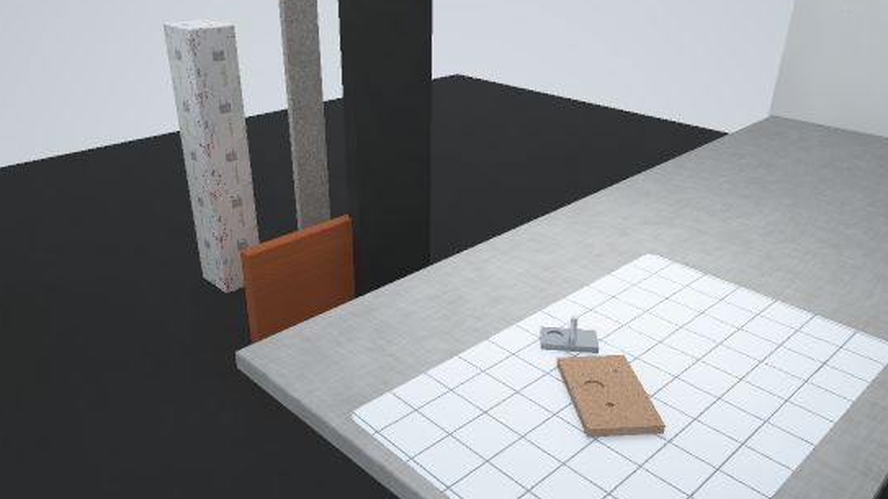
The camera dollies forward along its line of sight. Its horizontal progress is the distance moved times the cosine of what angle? ~26°.
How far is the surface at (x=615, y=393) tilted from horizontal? ~0°.
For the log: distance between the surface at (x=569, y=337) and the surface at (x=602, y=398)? ~131 mm.
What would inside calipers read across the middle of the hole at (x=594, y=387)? ~27 mm.
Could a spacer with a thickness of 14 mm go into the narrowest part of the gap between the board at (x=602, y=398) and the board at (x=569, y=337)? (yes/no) Yes.
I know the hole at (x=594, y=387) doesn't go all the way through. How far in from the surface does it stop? ~3 mm.
